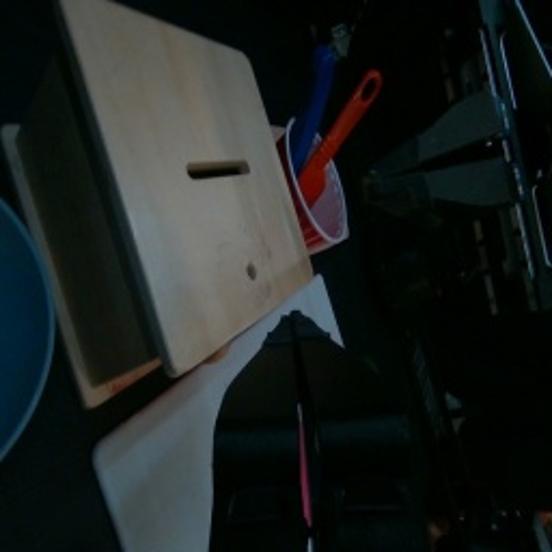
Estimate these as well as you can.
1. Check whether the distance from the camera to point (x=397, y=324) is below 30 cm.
No
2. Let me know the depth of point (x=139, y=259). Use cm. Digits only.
15.7
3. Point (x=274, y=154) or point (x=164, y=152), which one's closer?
point (x=164, y=152)
